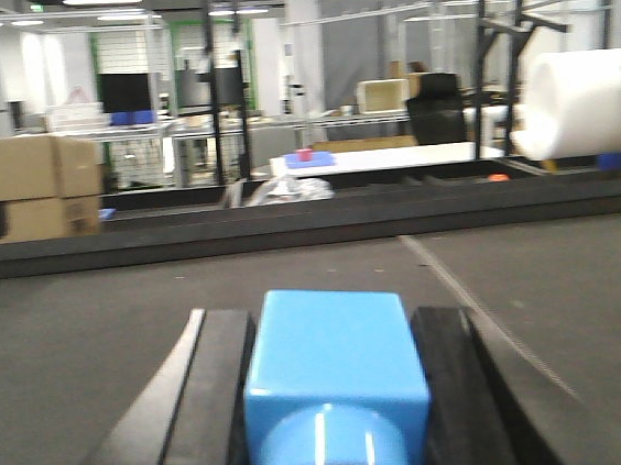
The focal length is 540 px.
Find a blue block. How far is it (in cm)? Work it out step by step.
Pixel: (338, 397)
Edges: (246, 386), (426, 386)
Size in the image = 426 - 246 = 180 px
Actual size ≈ 2.7 cm
Distance = focal length * actual size / size in the image = 540 * 2.7 / 180 = 8.1 cm
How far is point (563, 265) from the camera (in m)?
0.992
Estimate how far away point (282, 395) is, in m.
0.081
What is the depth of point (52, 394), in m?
0.689
